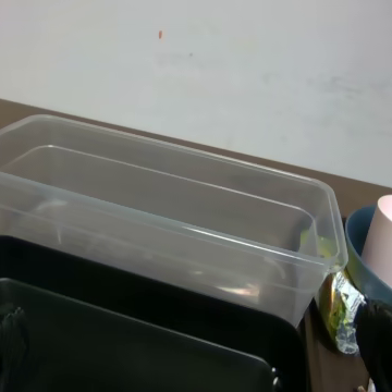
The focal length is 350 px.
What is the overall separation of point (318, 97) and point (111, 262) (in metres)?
0.418

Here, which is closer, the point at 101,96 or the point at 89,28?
the point at 89,28

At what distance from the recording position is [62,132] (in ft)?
1.215

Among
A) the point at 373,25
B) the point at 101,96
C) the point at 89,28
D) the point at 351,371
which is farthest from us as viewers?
the point at 101,96

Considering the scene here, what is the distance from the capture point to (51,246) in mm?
300

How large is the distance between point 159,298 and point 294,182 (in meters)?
0.159

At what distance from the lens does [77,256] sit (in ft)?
0.914

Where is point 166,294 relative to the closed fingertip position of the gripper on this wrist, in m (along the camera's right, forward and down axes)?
(-0.021, 0.178, 0.042)

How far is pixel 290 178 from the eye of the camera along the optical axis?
326mm

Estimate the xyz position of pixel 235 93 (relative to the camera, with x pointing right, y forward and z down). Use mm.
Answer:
(63, 568, -165)

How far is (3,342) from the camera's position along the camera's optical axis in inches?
3.39

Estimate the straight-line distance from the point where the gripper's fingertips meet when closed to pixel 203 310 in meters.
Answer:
0.185

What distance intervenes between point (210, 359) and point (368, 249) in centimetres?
19.5

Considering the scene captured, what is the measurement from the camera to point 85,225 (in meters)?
0.276

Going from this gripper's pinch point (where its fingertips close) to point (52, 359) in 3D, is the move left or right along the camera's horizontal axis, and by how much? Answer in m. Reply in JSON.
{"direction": "left", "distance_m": 0.100}

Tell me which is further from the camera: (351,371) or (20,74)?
(20,74)

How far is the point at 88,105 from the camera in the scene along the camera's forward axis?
62.8cm

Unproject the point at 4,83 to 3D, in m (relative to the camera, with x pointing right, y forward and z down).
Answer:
(-0.351, 0.638, -0.207)

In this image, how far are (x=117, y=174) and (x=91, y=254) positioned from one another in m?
0.112

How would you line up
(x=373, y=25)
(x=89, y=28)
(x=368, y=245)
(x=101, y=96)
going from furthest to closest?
(x=101, y=96), (x=89, y=28), (x=373, y=25), (x=368, y=245)

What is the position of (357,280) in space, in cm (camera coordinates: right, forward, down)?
(15.1, 33.1, 7.9)

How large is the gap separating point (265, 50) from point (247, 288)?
1.288 ft

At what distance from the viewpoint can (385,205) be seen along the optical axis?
0.355 meters

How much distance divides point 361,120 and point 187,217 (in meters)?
0.345

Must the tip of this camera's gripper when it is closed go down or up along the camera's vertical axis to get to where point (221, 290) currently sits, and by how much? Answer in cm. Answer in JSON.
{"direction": "down", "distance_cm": 4.2}

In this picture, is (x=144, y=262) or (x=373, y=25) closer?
(x=144, y=262)

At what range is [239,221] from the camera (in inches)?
14.27
